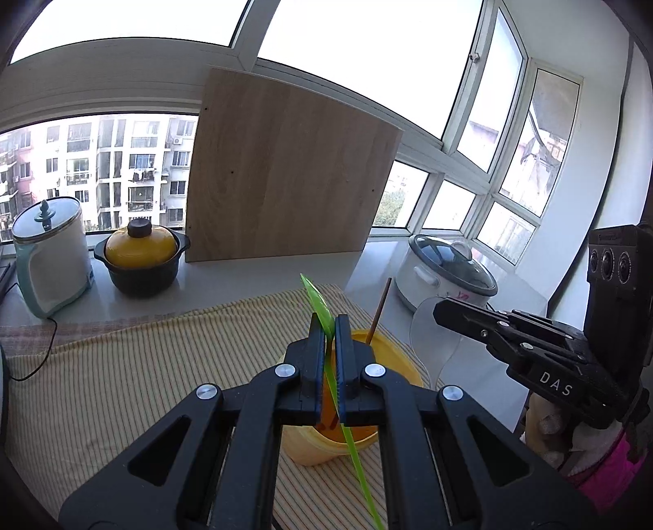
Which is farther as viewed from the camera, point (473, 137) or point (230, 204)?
point (473, 137)

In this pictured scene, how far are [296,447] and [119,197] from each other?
1.957 ft

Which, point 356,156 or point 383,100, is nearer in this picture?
point 356,156

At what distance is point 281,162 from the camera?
512 millimetres

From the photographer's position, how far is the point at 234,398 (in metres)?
0.07

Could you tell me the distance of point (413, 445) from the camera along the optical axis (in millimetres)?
46

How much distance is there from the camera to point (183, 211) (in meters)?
0.54

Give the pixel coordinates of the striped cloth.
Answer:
(122, 367)

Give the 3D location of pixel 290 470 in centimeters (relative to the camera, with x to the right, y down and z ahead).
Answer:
(-4.4, 25.7, 22.0)

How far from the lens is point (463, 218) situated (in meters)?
1.49

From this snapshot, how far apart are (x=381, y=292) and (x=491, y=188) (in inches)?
51.84

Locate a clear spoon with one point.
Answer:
(429, 347)

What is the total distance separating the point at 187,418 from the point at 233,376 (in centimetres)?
30.5

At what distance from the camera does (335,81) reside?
0.56m

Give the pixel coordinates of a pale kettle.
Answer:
(49,261)

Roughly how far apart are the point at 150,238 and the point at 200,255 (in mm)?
151

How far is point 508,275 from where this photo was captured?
1211 millimetres

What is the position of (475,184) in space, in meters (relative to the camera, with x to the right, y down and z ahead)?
(0.835, -0.415, 1.202)

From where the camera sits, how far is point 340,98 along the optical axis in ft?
1.88

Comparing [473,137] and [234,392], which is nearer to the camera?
[234,392]

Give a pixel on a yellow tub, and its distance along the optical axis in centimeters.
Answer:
[402, 365], 25.7 centimeters

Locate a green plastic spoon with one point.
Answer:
(317, 304)

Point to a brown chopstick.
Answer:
(378, 312)
